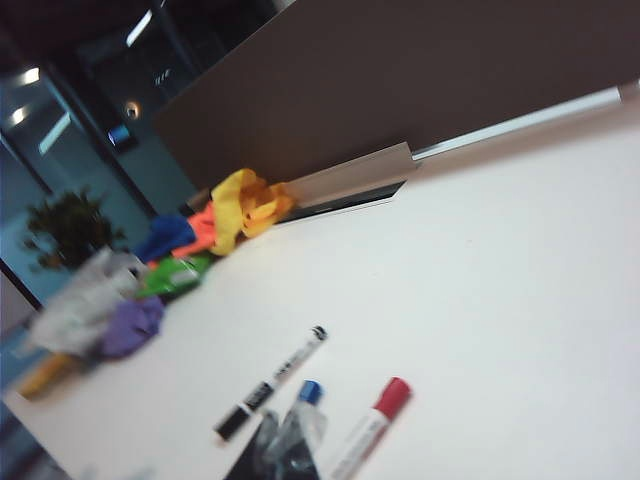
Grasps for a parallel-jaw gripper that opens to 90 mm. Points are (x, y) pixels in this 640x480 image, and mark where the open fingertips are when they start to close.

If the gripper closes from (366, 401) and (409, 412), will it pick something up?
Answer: Yes

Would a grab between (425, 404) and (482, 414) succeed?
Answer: No

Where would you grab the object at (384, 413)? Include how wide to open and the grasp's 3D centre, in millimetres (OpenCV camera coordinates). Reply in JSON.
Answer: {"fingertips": [[369, 389], [421, 418]], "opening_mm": 62, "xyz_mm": [51, 124, 344]}

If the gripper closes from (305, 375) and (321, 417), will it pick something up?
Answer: Yes

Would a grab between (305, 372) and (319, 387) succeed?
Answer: No

